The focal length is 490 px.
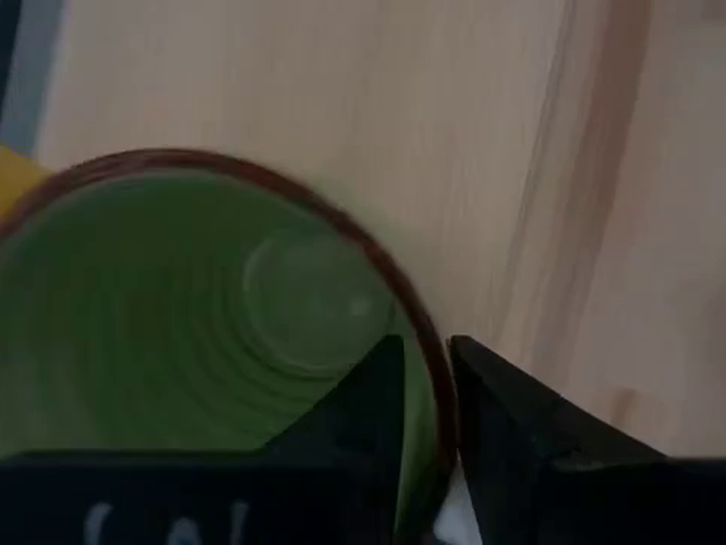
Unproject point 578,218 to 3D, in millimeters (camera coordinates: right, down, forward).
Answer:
(141, -35, 312)

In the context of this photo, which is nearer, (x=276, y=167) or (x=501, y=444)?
(x=501, y=444)

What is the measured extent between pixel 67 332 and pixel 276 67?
4.93 inches

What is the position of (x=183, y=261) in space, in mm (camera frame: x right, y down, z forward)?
(-46, -3, 128)

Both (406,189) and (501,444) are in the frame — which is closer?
(501,444)

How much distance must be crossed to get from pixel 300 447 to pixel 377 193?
5.28 inches

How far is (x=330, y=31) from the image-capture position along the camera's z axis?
0.613ft

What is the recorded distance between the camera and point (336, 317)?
0.16 metres

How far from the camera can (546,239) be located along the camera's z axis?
315 millimetres

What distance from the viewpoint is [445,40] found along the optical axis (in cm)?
18.0

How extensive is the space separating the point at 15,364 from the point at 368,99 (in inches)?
5.42

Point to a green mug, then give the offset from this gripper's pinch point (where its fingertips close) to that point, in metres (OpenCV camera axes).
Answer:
[176, 333], offset (-0.066, -0.004, 0.024)

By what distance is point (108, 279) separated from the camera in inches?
4.51

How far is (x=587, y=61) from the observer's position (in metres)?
0.31

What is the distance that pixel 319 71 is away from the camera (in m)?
0.19

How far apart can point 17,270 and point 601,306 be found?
308mm

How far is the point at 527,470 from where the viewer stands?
0.06 metres

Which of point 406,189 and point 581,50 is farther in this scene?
point 581,50
